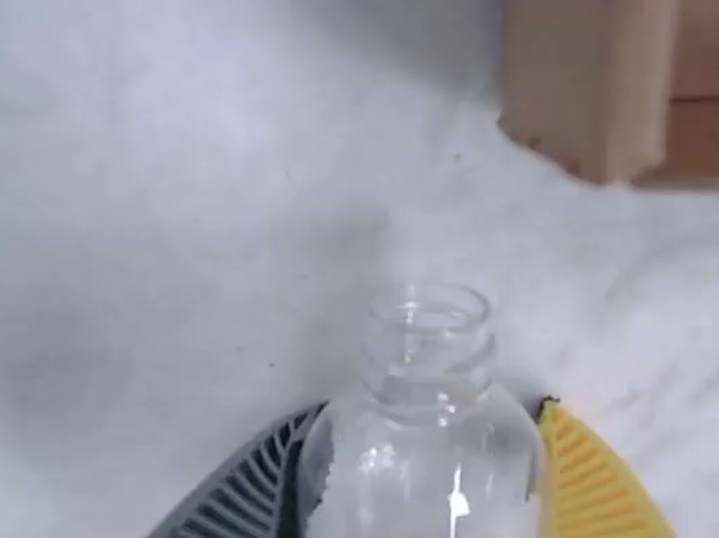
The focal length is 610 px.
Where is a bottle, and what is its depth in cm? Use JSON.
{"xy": [422, 465], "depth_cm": 12.5}
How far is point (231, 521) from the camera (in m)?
0.12
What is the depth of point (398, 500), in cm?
12.3
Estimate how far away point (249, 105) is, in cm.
10.2
